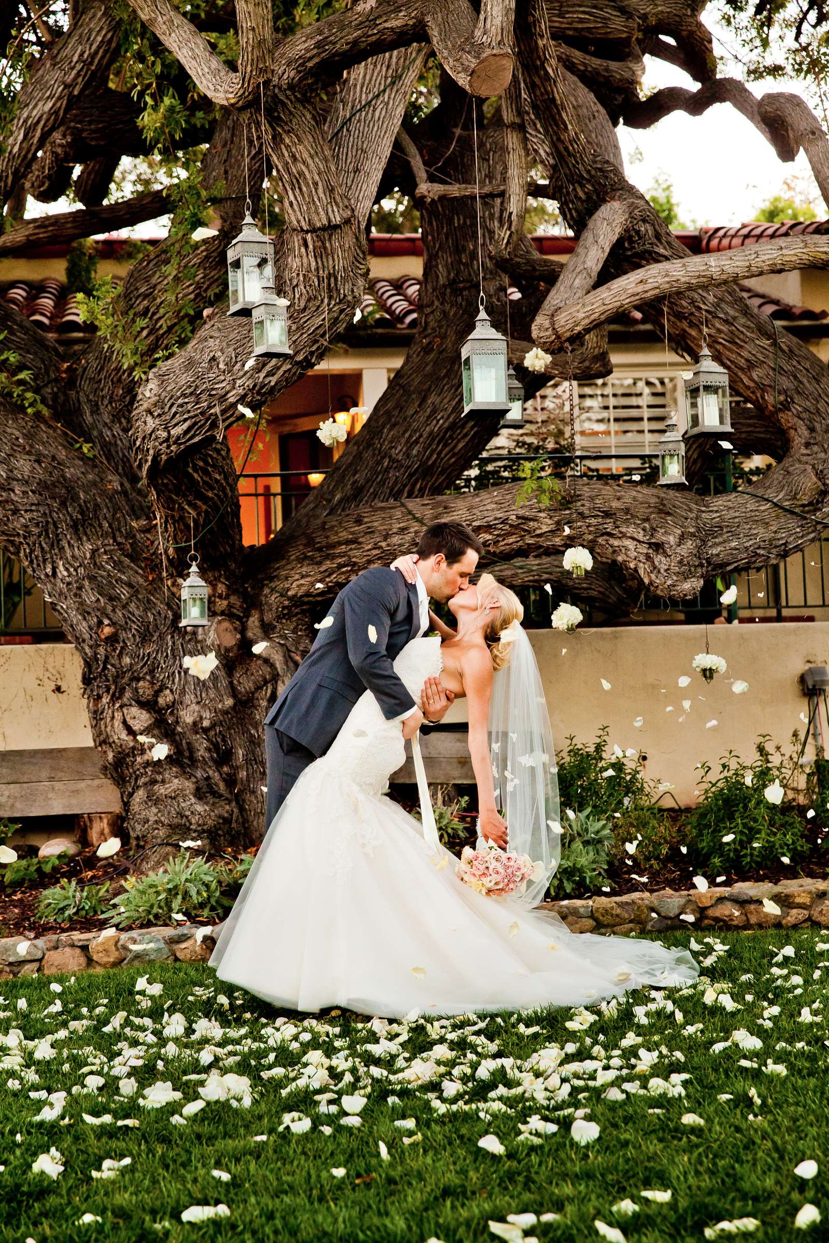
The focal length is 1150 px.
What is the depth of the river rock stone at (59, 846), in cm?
825.8
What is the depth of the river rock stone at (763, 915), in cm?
689.8
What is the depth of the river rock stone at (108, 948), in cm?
642.2
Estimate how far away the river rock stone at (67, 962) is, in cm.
644.5
